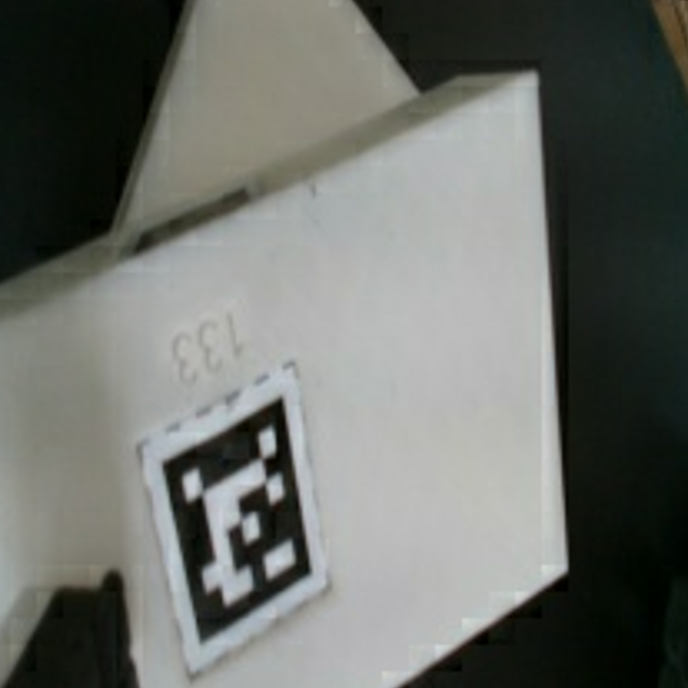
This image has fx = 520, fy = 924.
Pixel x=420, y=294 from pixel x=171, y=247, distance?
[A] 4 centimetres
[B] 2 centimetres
A
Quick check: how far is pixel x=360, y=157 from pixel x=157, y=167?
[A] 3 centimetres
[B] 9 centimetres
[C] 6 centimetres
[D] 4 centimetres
D
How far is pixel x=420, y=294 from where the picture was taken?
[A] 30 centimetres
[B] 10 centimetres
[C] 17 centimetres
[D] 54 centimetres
B
